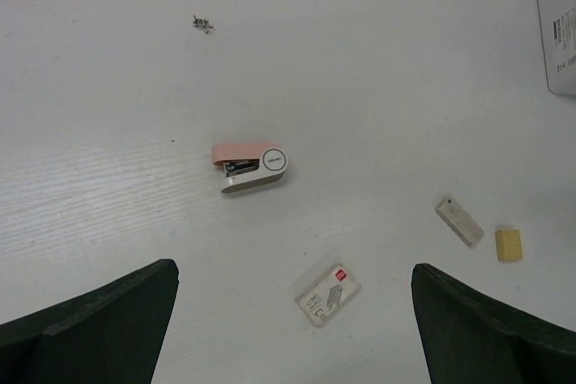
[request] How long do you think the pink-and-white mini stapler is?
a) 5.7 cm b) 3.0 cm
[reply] a
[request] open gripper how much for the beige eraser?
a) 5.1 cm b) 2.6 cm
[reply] b
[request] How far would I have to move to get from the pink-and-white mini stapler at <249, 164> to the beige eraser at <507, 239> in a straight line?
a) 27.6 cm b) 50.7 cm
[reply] a
